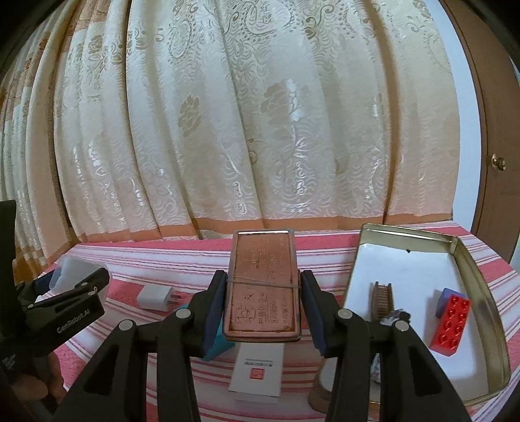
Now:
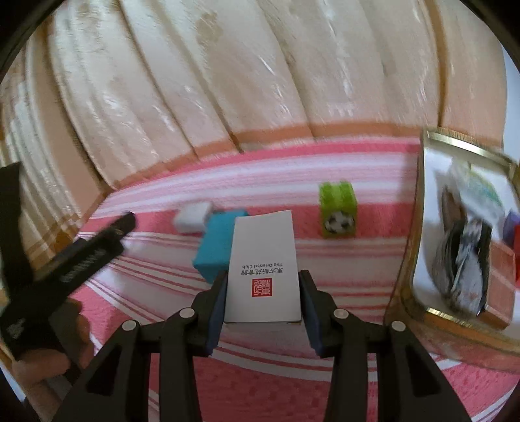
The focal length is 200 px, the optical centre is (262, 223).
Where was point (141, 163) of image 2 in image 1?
[110, 226]
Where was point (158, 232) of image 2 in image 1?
[122, 302]
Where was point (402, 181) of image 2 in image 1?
[337, 277]
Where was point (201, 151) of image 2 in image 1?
[165, 231]
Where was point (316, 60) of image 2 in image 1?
[276, 161]
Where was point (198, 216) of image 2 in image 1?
[160, 297]
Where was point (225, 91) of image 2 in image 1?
[193, 179]
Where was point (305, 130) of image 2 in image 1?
[258, 224]
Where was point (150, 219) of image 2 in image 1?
[116, 287]
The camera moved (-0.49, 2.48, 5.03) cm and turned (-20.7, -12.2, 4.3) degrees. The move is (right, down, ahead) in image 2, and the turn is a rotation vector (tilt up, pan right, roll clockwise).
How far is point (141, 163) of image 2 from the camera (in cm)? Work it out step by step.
In image 1: (110, 226)
Lens distortion: too large to triangulate
Estimated depth ≈ 43.7 cm
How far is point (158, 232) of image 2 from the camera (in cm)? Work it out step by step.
In image 1: (122, 302)
Lens distortion: too large to triangulate
Estimated depth ≈ 25.8 cm
